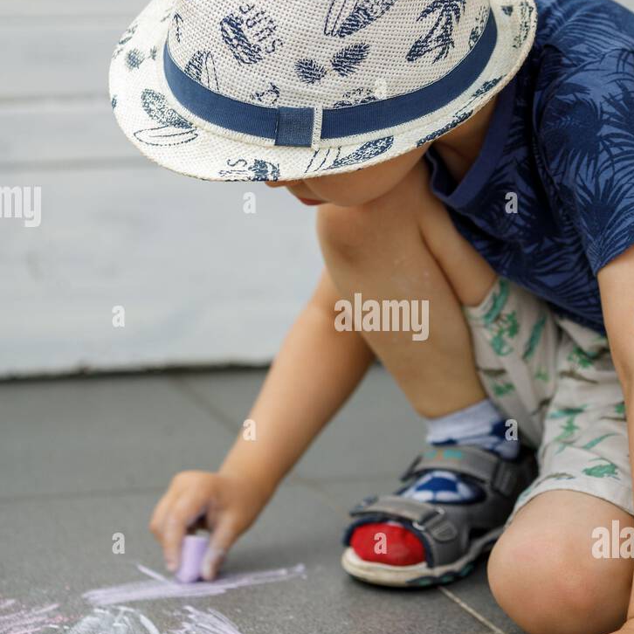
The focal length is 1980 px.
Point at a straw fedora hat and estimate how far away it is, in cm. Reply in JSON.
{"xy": [317, 24], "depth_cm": 109.1}
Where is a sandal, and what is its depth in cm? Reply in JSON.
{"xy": [443, 519], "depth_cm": 133.5}
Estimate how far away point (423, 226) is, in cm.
129.8
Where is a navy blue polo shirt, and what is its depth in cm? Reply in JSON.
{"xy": [614, 168], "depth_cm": 115.1}
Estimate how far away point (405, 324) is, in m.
1.331
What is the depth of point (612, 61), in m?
1.192
